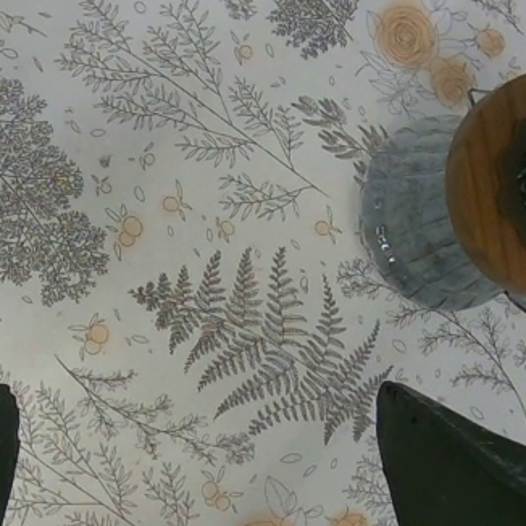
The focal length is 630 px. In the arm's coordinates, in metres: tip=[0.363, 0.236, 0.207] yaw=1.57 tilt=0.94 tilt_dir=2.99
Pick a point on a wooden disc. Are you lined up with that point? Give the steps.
Wooden disc: at (523, 257)
Going straight down, the gripper lands at: (123, 377)
Error right in the image ≈ 0.160 m
Error up in the image ≈ 0.052 m
Image right, in the arm's axes = (cos(yaw), sin(yaw)) = (cos(1.57), sin(1.57)) = (0.001, 1.000)
Image up, in the arm's axes = (-sin(yaw), cos(yaw)) = (-1.000, 0.001)
Move = error right × image right + error up × image up = 0.160 × (0.001, 1.000) + 0.052 × (-1.000, 0.001) = (-0.052, 0.160) m
Target = tip + move = (0.363, 0.236) + (-0.052, 0.160) = (0.311, 0.396) m
Distance to move = √((-0.052)² + 0.160²) = 0.168 m
Lined up (within 0.02 m)? 0.168 ≥ 0.02, so no
